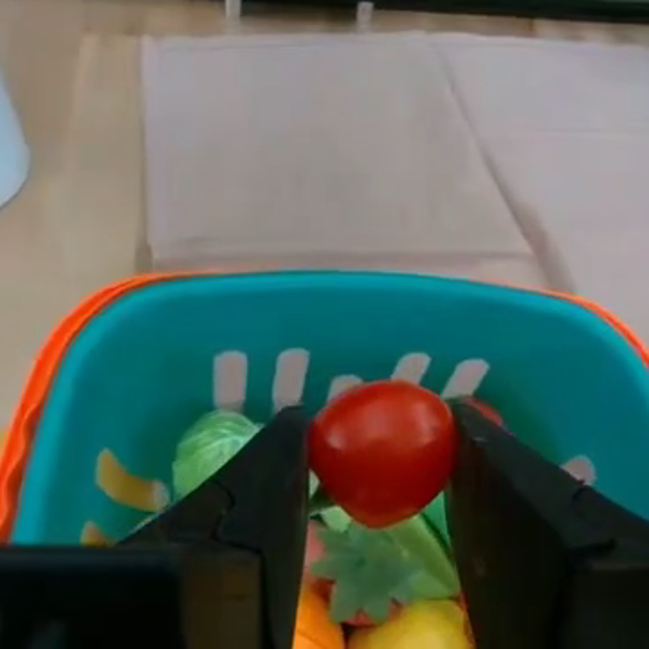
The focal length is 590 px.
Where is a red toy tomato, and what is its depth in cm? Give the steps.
Pixel: (384, 440)
Opposite edges: (333, 499), (438, 394)
Apparent size = sqrt((438 - 333)^2 + (499 - 394)^2) = 148 px
Real size ≈ 2.5 cm
Depth = focal length * real size / apparent size = 590 * 2.5 / 148 = 10.0 cm
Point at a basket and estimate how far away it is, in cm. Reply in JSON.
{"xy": [179, 345], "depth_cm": 22.5}
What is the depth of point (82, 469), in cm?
20.3
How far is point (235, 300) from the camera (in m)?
0.213
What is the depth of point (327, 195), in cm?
37.2
